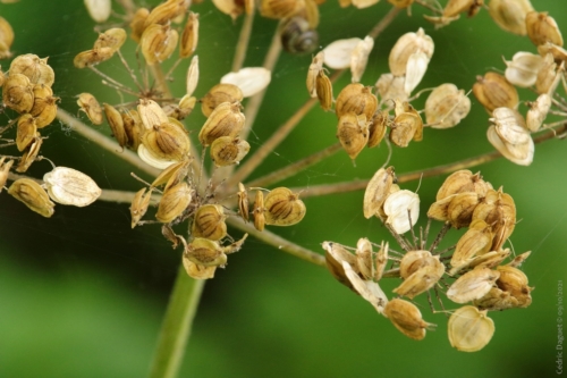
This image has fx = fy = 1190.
<question>Depth estimate for the dried seed at (70, 187), please. Measure in mm. A rough figure will do.</question>
<answer>Close to 161 mm.</answer>
<question>From this photo, how wide is the seed cluster at (437, 265) in mm? A rough figure will do.</question>
<answer>Somewhere near 27 mm.</answer>
<question>The brown seed at (472, 285) is how far from the camera in mm? A rough figure will do.</question>
<answer>Its depth is about 156 mm.</answer>
<question>What distance separates the seed cluster at (437, 265) from the camera in mm? A rough figure will do.</question>
<answer>The seed cluster at (437, 265) sits about 155 mm away.</answer>
